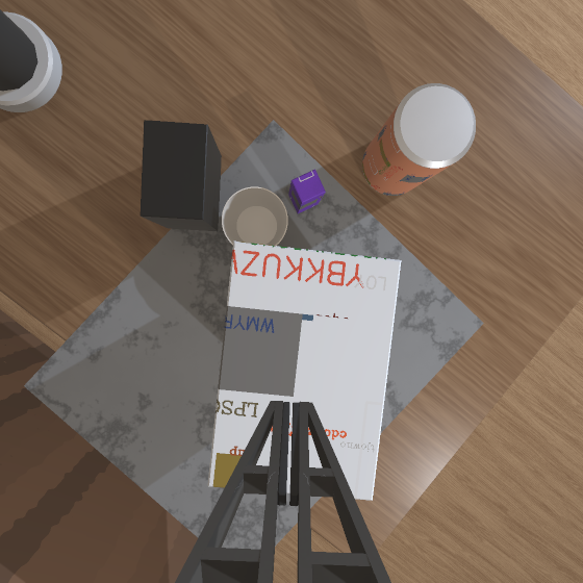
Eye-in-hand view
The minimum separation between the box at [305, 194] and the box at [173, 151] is 73 millimetres.
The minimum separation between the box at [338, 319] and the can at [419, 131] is 98 millimetres.
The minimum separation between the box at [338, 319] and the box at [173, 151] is 51 millimetres.
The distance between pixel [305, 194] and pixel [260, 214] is 79 millimetres.
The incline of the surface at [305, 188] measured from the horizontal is 0 deg.
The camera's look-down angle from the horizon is 87 deg.
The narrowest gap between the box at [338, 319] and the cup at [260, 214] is 5 millimetres.
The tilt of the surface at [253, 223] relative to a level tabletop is 0 deg.
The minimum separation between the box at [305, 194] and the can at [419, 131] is 57 millimetres.
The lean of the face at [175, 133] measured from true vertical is 90 deg.
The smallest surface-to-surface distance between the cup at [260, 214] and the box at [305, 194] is 14 millimetres.
